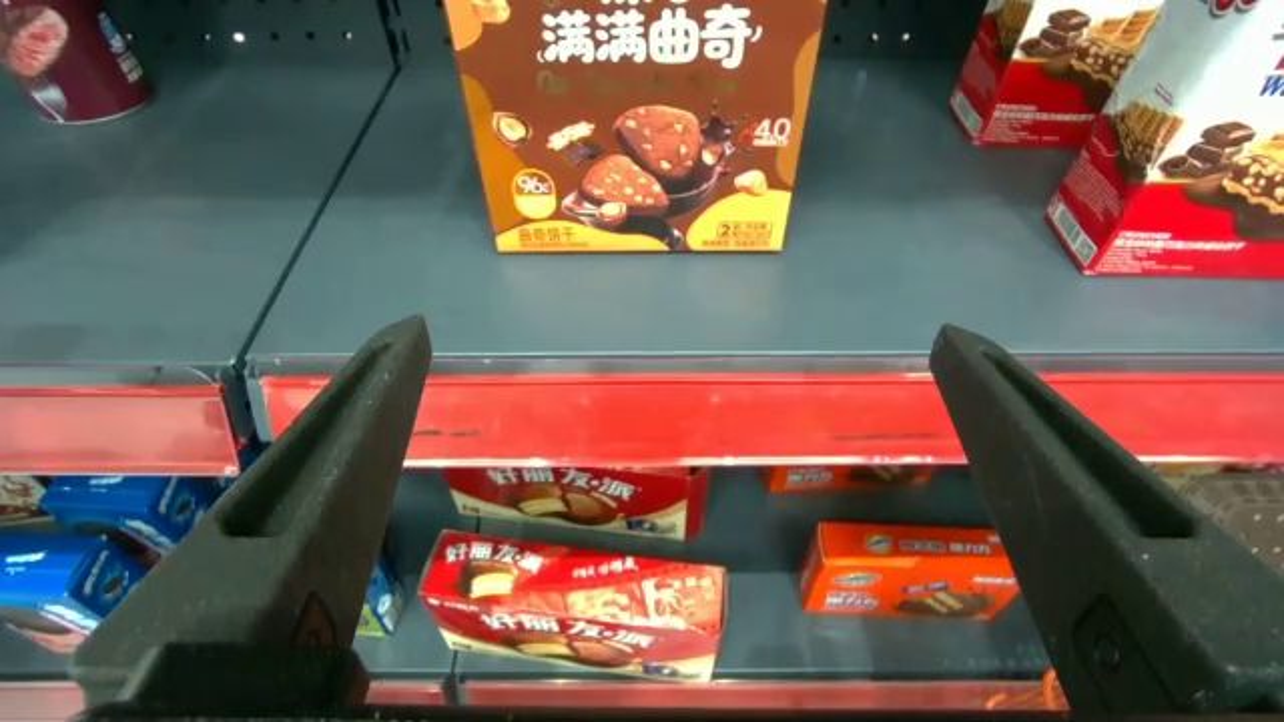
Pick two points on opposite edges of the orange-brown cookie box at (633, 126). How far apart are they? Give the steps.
Physical size ≈ 13.5 cm
Opposite edges: (470, 126), (803, 126)
Size in the image = 803 − 470 = 333 px
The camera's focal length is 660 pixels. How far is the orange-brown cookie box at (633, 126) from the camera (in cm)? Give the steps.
Depth = focal length × physical size / size in the image = 660 × 13.5 / 333 = 26.8 cm
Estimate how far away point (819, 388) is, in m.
0.268
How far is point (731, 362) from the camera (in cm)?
26.8
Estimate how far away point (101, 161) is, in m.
0.388
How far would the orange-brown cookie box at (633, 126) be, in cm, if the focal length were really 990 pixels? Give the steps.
Depth = focal length × physical size / size in the image = 990 × 13.5 / 333 = 40.1 cm
